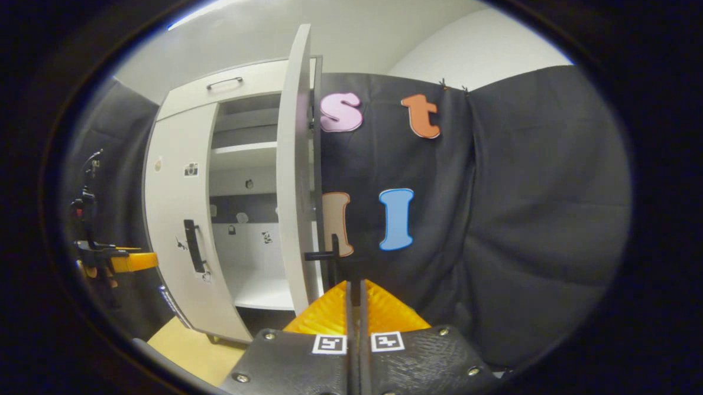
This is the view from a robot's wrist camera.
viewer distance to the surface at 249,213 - 62.7 centimeters
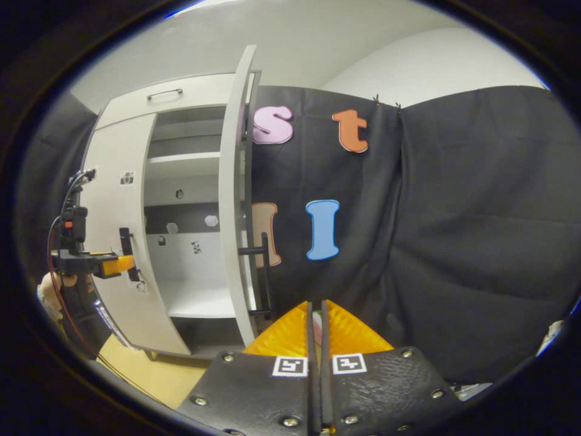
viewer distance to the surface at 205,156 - 45.7 centimeters
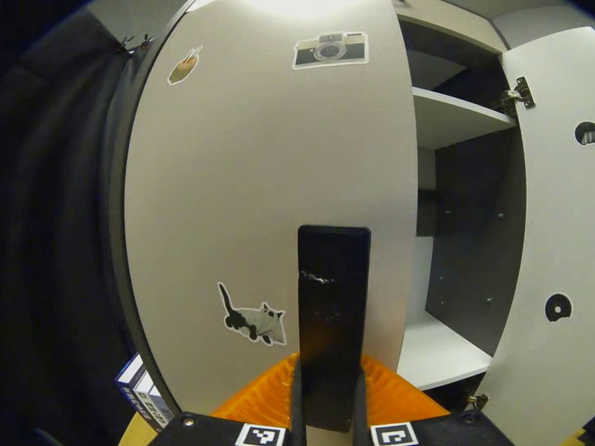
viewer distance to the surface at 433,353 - 13.7 centimeters
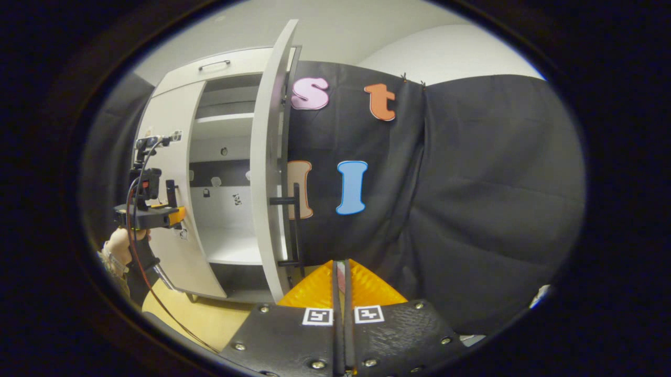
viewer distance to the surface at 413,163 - 78.1 centimeters
